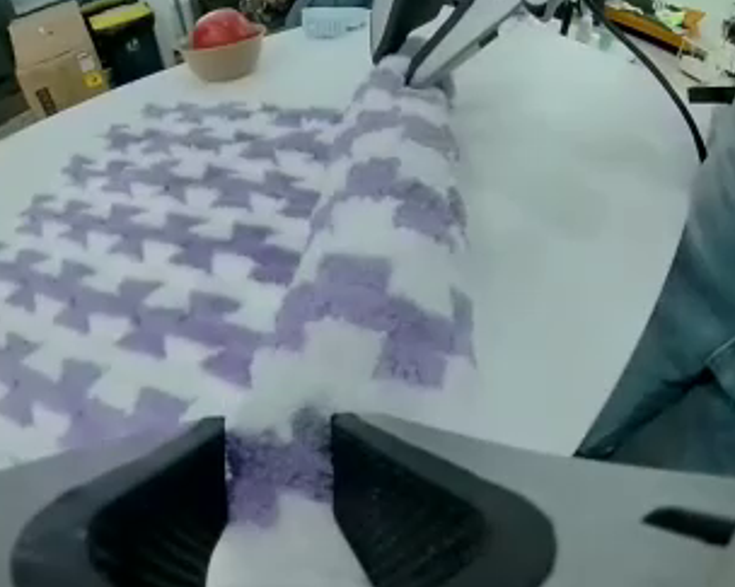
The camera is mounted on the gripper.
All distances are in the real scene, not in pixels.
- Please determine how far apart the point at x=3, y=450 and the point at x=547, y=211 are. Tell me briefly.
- ~36.9 cm
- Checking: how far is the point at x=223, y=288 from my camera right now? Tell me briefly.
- Roughly 19.4 cm from the viewpoint.
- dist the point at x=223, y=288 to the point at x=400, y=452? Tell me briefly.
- The distance is about 14.3 cm.
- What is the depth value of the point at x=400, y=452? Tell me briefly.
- I'd estimate 8.8 cm.
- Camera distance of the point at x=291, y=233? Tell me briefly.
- Looks like 22.8 cm.
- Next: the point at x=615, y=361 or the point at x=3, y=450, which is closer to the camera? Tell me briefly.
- Looks like the point at x=3, y=450.
